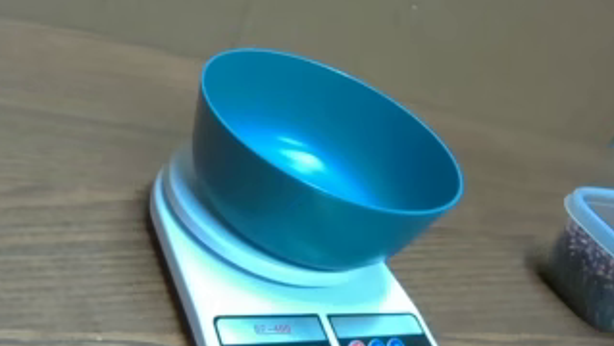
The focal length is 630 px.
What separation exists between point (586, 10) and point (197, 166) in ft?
2.22

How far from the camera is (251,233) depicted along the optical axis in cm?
33.9

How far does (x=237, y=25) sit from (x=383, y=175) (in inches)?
11.49

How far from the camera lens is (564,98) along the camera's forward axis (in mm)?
938

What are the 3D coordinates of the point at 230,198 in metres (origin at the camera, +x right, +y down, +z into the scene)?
(-0.042, 0.014, 0.333)

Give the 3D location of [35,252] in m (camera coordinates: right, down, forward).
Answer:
(-0.149, 0.044, 0.326)

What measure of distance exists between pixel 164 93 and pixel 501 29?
1.504ft

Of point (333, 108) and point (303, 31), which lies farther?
point (303, 31)

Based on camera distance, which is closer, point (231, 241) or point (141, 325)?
point (141, 325)

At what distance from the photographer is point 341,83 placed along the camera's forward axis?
0.45 m

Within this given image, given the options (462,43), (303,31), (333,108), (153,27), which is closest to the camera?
(333,108)

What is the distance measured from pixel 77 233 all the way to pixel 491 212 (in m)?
0.42

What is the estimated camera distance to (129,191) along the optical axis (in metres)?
0.41

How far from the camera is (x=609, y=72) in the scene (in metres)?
0.94

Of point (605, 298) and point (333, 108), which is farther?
point (605, 298)

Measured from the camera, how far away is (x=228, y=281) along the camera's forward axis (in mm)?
343

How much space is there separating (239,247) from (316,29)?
408 mm

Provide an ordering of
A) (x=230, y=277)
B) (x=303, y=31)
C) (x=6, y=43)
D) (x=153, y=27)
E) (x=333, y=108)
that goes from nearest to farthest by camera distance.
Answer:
(x=230, y=277), (x=333, y=108), (x=6, y=43), (x=153, y=27), (x=303, y=31)

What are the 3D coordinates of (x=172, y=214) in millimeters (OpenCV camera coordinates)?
(-82, 25, 370)

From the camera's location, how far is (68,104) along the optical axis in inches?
18.31

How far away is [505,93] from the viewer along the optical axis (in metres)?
0.88

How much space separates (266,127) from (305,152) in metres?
0.03

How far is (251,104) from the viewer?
0.43 m
